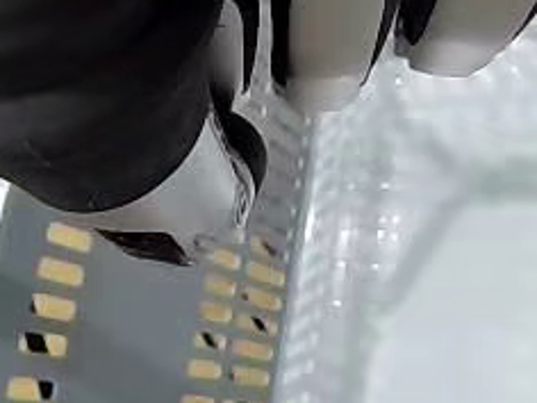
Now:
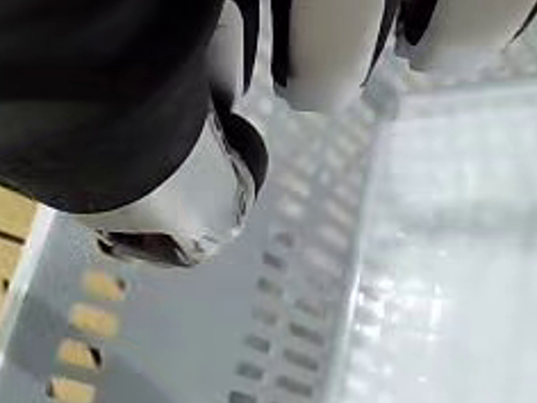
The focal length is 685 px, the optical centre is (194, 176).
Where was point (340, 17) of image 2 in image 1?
on the gripper
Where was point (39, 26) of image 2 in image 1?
on the gripper
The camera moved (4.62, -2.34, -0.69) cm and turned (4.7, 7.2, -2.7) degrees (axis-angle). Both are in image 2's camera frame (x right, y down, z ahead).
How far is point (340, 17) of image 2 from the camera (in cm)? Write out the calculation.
Same point in image 1: it moves with the camera, so can't triangulate
Depth by eye ~ 10.1 cm
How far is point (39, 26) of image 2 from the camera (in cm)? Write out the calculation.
Same point in image 1: it moves with the camera, so can't triangulate
Depth by eye ~ 5.9 cm
